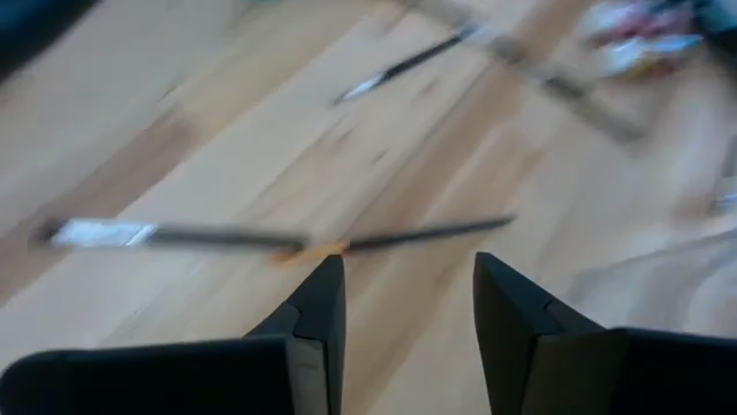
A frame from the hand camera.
distance from the thin dark brush at (392, 240) to the point at (630, 113) is roughly 28.5 centimeters
Taking depth into account, the point at (210, 331) and the point at (151, 216) are 7.1 centimeters apart.
Out of the point at (697, 54) and the thin dark brush at (392, 240), the one further from the camera is the point at (697, 54).
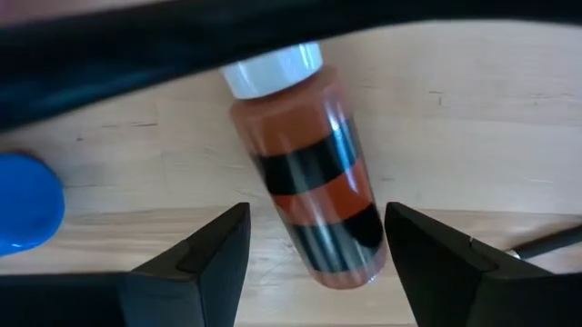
distance from the point at (150, 158) to the point at (529, 44) is roughly 14.1 centimeters
Taking depth into account, the small brown bottle at (308, 173) and the point at (226, 133) are 4.1 centimeters apart.
Out of the point at (346, 203) and the point at (226, 133), the one further from the camera is the point at (226, 133).
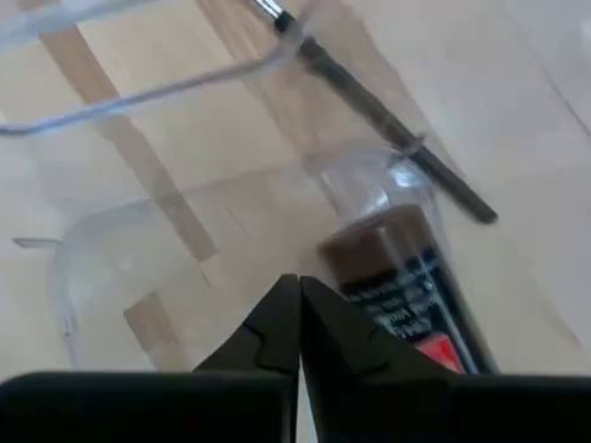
distance from the thin brush at (384, 123) to the point at (569, 265) is roughly 8.0 centimeters
Taking depth into account, the point at (531, 298) and the point at (49, 281) are 17.5 centimeters apart.
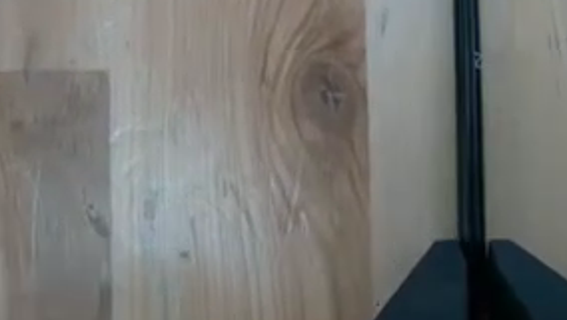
distance from the point at (6, 75) to the thin dark paint brush at (468, 15) is roughly 7.2 centimeters
Taking depth into account, the point at (278, 23) and the point at (566, 135) are 4.9 centimeters apart.
